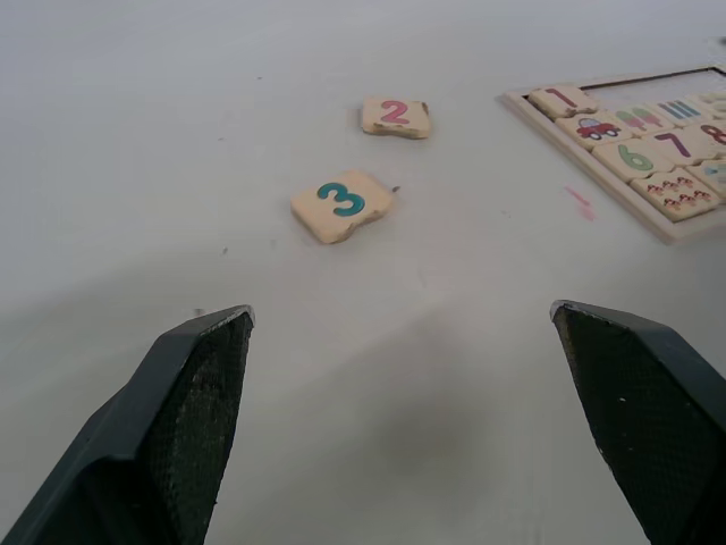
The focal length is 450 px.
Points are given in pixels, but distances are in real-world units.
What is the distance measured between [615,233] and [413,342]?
0.112 m

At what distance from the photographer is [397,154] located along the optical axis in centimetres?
21.0

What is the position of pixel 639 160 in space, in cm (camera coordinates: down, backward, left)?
(-5.6, -22.3, -13.9)

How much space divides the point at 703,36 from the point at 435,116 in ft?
0.994

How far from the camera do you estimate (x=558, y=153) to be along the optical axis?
228mm

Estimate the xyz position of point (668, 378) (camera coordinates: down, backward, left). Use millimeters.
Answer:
(16, -66, -45)

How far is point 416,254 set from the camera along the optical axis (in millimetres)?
171

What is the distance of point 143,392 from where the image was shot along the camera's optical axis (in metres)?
0.062

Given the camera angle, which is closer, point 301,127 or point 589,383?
point 589,383

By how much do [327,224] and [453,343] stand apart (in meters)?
0.063

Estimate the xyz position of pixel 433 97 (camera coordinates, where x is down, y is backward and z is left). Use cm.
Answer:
(-9.7, -24.9, -3.9)

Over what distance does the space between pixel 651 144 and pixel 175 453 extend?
265mm

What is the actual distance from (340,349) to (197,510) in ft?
0.247

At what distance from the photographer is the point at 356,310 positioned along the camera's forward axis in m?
0.151

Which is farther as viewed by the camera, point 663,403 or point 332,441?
point 332,441

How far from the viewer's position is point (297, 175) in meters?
0.192

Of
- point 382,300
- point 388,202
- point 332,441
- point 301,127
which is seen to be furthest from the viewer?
point 301,127

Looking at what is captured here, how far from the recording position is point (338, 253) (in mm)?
166

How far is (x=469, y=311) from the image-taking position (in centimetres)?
15.6

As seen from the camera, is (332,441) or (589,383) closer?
(589,383)

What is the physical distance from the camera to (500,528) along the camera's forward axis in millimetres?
112

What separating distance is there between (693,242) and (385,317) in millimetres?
149

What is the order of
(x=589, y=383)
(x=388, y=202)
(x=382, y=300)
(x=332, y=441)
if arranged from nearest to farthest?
(x=589, y=383) < (x=332, y=441) < (x=382, y=300) < (x=388, y=202)
